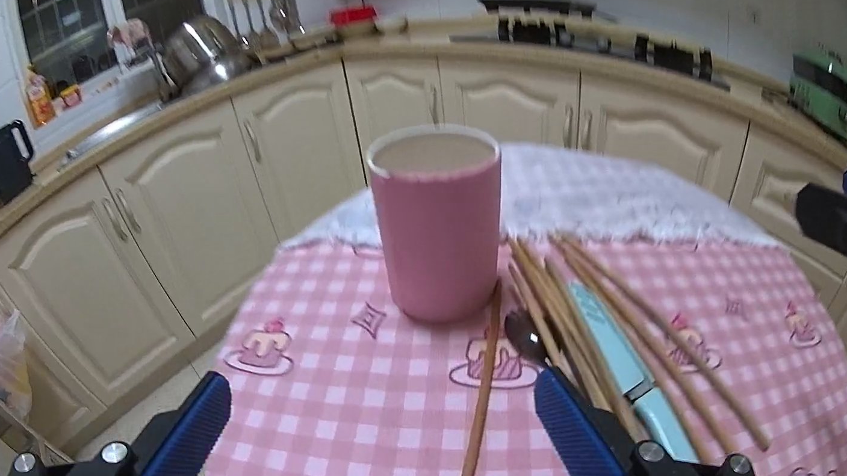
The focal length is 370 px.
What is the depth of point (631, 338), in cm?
20.6
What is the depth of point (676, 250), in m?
0.26
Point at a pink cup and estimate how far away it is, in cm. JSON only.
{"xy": [436, 179], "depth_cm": 18.5}
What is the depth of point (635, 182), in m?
0.35
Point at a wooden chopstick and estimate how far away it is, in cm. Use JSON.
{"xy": [490, 345], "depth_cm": 23.0}
